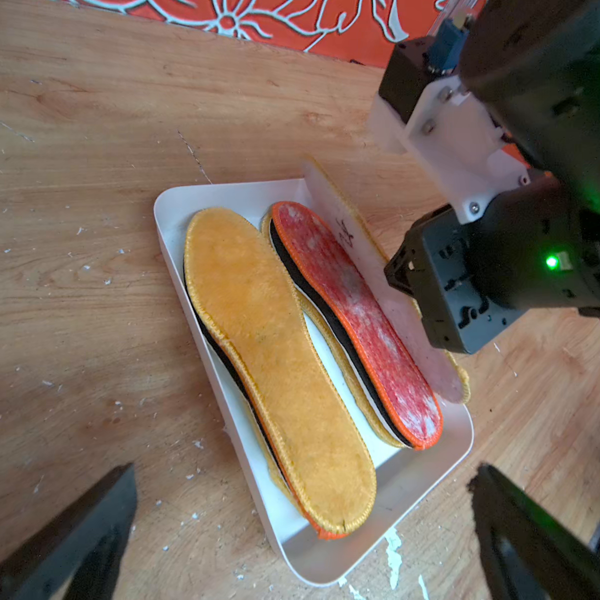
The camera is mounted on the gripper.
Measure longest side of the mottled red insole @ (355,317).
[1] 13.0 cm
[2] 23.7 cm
2
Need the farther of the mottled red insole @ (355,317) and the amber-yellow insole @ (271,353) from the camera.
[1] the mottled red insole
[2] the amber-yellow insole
1
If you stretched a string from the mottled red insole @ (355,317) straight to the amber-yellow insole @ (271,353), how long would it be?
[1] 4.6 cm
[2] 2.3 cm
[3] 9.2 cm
3
